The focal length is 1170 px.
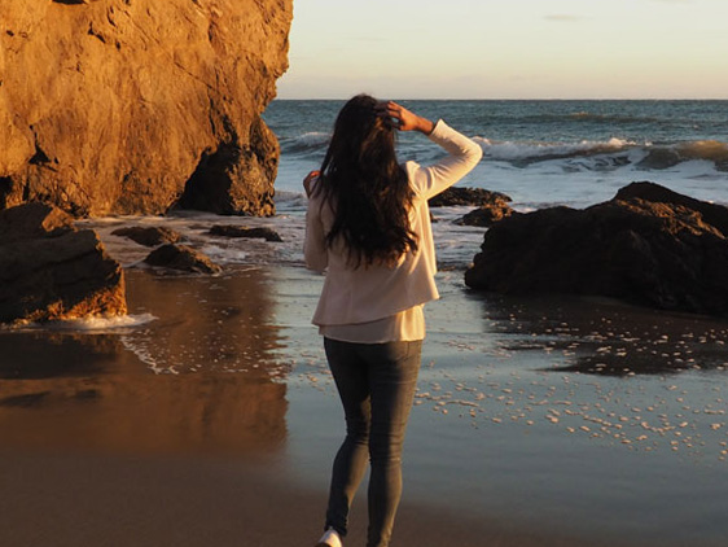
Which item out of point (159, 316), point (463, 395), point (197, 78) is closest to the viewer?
point (463, 395)

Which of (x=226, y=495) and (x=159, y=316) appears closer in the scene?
(x=226, y=495)

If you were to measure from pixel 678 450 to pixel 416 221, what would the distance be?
2.40 m

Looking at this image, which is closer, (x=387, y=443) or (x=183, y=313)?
(x=387, y=443)

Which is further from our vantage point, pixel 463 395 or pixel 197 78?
pixel 197 78

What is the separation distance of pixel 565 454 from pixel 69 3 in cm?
1261

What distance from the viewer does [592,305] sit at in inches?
414

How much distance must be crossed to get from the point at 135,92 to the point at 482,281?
8166 mm

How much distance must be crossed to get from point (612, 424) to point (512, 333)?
9.68 feet

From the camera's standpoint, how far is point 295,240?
1563 cm

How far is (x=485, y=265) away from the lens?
38.4 ft

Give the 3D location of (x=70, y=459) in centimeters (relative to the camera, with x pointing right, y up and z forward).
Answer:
(-132, -83, 546)

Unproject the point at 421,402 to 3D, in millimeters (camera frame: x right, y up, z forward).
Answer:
(329, -721, 6677)

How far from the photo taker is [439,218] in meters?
19.5

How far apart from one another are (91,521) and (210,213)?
15181 millimetres

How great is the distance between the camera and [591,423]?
623cm

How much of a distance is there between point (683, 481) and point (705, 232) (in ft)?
20.4

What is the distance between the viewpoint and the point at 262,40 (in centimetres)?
2095

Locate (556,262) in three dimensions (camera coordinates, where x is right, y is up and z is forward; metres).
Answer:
(1.86, 0.11, 11.29)

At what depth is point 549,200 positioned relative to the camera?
2438 cm

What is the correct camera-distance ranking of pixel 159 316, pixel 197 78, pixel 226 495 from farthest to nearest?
pixel 197 78
pixel 159 316
pixel 226 495

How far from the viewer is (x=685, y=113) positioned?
3056 inches

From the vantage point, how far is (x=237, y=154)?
19798 mm
